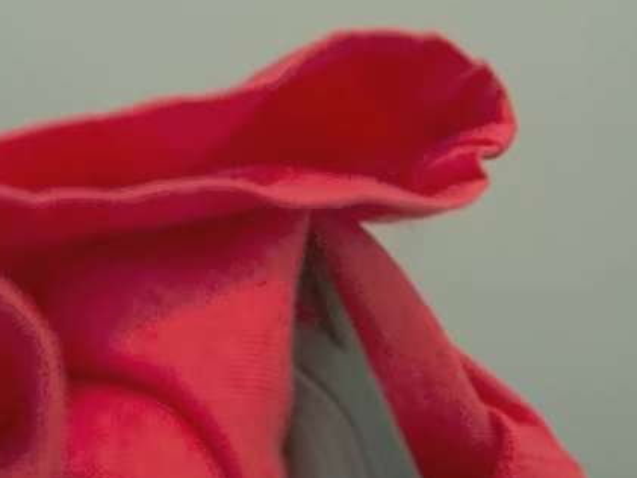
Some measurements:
Seen from the camera, of point (345, 15) and point (599, 430) the further one is point (599, 430).
In camera coordinates, point (294, 17) has a depth of 548 millimeters.
Measured from the camera, point (581, 214) is 576 millimeters away.
The camera is separated from point (549, 99) by 548 millimeters.
The real-world distance between point (345, 15) and point (549, 99) is approximately 158 millimeters.
Point (609, 118) is at a depth of 547 millimeters.
